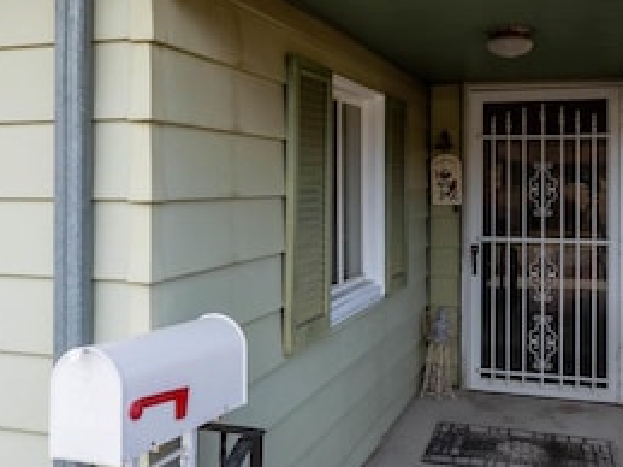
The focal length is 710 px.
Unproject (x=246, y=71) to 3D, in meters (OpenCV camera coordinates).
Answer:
(-0.22, -0.55, 2.38)

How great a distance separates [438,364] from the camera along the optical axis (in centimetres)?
492

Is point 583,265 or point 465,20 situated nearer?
point 465,20

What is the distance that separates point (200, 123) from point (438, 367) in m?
3.29

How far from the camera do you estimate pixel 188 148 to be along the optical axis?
204 centimetres

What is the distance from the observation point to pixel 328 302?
3042mm

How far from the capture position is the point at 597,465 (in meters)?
3.66

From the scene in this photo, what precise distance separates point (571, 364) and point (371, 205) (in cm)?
201

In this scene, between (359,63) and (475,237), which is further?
(475,237)

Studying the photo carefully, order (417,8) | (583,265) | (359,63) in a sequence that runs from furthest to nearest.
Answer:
1. (583,265)
2. (359,63)
3. (417,8)

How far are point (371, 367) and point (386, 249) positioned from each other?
2.13ft

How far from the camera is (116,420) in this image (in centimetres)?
151

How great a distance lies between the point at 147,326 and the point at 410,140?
294 centimetres

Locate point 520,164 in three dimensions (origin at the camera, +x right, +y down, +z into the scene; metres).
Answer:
(1.46, -0.49, 4.90)

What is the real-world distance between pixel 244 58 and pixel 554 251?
3236mm

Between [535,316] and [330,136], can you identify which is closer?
[330,136]

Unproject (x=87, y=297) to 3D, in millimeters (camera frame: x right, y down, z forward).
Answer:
(-582, 161, 1905)

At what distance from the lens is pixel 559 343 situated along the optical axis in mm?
4896

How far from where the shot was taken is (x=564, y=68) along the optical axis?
4.25 m

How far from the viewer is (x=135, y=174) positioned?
6.16ft

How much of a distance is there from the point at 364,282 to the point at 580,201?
1866 mm

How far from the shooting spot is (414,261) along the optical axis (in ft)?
15.5

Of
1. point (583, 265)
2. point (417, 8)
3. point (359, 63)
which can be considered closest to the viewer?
point (417, 8)
